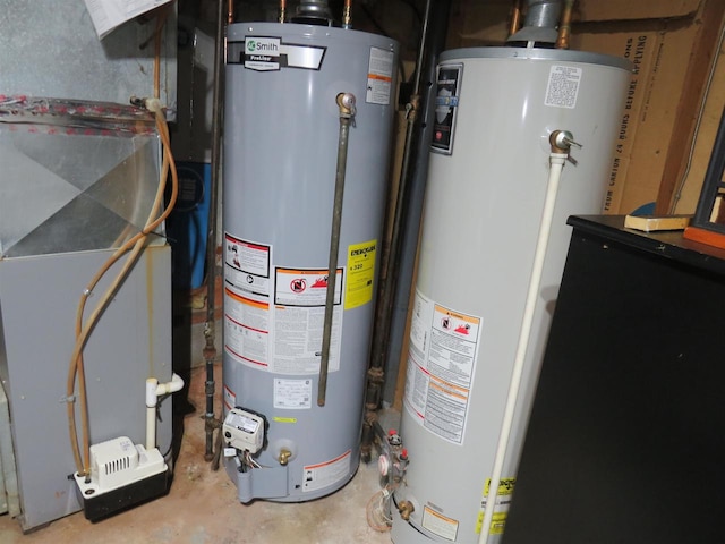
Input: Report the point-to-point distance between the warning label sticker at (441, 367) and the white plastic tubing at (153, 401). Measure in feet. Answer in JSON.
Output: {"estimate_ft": 3.0}
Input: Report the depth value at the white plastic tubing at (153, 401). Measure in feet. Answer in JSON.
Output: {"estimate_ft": 7.4}
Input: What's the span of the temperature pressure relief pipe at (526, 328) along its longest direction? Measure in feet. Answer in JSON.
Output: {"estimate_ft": 3.3}
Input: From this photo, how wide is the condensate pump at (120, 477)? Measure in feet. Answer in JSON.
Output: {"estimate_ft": 0.9}
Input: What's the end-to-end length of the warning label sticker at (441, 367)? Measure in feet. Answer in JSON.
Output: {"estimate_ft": 1.2}
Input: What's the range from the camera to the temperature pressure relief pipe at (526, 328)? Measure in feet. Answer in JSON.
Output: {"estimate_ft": 5.8}
